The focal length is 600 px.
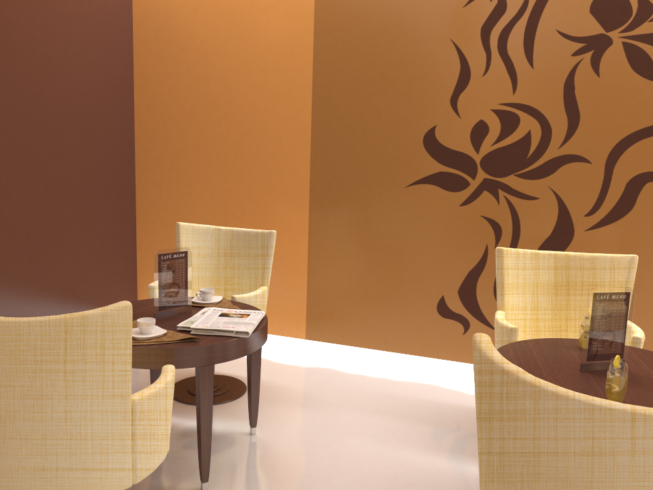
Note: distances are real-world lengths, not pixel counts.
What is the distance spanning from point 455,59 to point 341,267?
1613mm

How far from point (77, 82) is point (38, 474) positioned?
10.0ft

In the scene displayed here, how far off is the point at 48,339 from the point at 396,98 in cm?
288

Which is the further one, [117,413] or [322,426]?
[322,426]

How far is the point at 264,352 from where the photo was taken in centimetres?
448

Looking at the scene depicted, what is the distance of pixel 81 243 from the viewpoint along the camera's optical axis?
14.2ft

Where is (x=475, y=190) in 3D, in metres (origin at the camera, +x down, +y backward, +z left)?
(-0.36, -3.92, -0.98)

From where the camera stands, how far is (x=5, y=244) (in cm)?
370

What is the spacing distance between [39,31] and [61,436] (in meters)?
2.94

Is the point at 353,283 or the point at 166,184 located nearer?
the point at 353,283

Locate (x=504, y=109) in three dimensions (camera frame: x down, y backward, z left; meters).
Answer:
(-0.86, -3.78, -1.13)

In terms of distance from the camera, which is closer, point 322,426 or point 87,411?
point 87,411

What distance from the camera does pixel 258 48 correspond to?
4318 mm

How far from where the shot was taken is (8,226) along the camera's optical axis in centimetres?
371

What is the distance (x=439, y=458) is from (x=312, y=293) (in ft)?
5.68

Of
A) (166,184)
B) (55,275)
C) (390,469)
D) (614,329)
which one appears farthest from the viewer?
(166,184)

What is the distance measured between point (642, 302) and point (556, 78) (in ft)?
4.83

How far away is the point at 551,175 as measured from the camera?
3.74 m

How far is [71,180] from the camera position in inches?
165

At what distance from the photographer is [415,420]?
341cm

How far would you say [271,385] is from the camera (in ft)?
12.7

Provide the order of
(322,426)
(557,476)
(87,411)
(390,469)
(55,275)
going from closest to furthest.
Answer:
1. (557,476)
2. (87,411)
3. (390,469)
4. (322,426)
5. (55,275)

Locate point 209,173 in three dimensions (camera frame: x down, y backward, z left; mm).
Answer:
(-551, -4596, 898)
